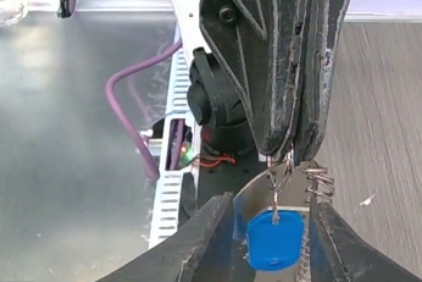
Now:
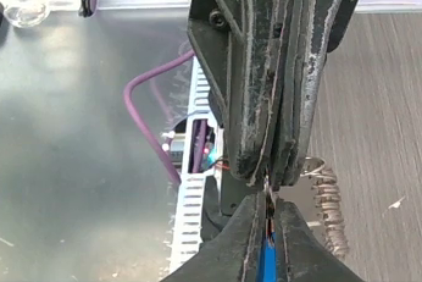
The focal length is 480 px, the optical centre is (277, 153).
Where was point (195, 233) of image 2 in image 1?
[172, 228]
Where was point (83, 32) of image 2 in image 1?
[61, 32]
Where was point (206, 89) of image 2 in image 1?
[185, 90]
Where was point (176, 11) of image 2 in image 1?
[154, 14]
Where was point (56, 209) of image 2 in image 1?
[32, 204]
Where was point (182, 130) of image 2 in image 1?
[160, 128]
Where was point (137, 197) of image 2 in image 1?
[114, 192]
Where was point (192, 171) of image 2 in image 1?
[169, 168]
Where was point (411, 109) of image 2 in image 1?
[381, 112]
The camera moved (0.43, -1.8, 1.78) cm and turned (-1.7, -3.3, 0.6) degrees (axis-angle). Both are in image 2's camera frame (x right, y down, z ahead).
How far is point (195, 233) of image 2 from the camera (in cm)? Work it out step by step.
In image 1: (172, 228)
Lens distortion: small
Without the rotation = (172, 228) rotated by (1.7, 3.3, -0.6) degrees = (202, 214)
Disparity in y = 214 - 233 = -19 px
Pixels from centre = 214 - 153 = 61 px
Depth = (focal length * move down - pixels from centre * move ahead) / disparity = (480 * (-1.8) - 61 * 1.78) / (-19) = (-864 - 108.58) / (-19) = -972.58 / (-19) = 51.2 cm
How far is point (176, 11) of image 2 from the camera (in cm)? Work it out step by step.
In image 1: (154, 14)
Lens distortion: small
Without the rotation = (154, 14) rotated by (1.7, 3.3, -0.6) degrees = (181, 2)
Disparity in y = 2 - 11 = -9 px, too small to triangulate
Depth ~ 70.6 cm
